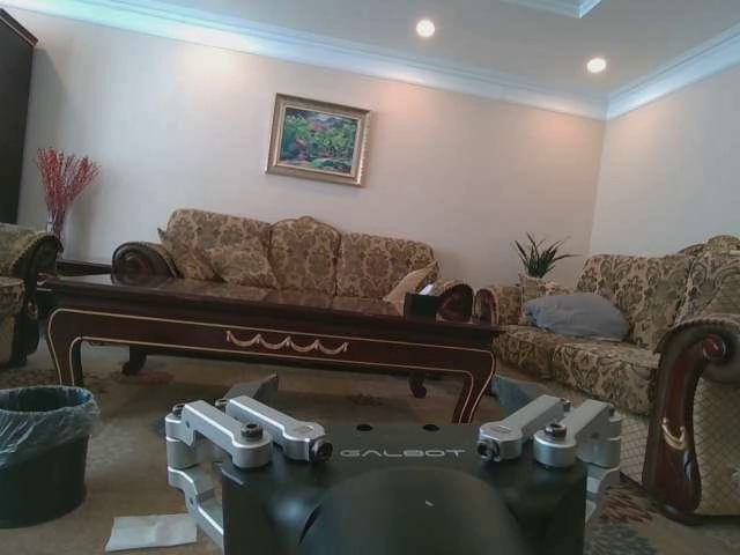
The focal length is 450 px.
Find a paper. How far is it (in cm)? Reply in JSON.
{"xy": [149, 531], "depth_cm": 106.8}
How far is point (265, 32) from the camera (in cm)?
369.1
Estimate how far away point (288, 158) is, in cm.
377.5
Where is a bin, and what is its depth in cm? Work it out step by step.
Pixel: (42, 451)
Opposite edges: (49, 385), (49, 519)
Size in pixels = 519 - 385 = 134 px
Actual size ~ 33.7 cm
Depth = focal length * actual size / size in pixels = 450 * 33.7 / 134 = 113.2 cm
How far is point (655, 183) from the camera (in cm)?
357.2
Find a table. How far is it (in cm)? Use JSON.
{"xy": [267, 331], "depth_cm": 171.9}
